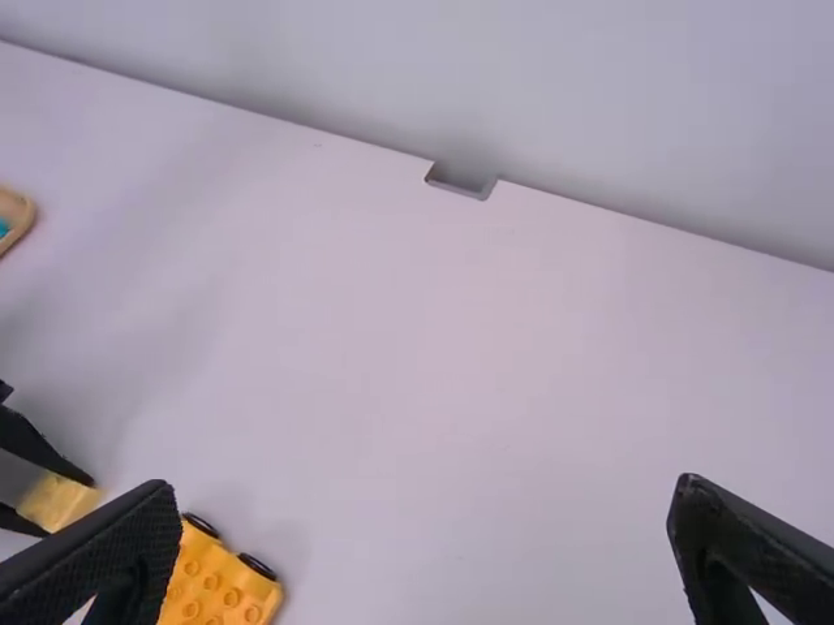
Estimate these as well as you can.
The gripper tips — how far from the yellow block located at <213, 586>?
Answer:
Roughly 26.6 centimetres.
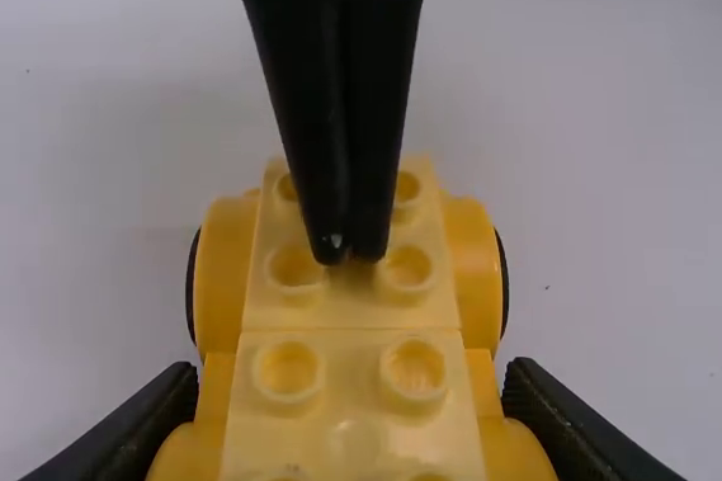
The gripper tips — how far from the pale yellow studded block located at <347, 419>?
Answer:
Roughly 3.6 centimetres.
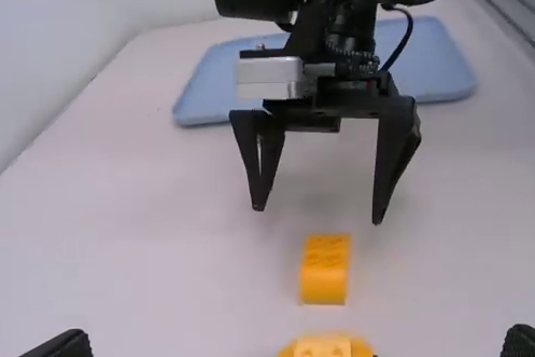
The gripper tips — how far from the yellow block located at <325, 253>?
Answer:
Roughly 21.6 centimetres.
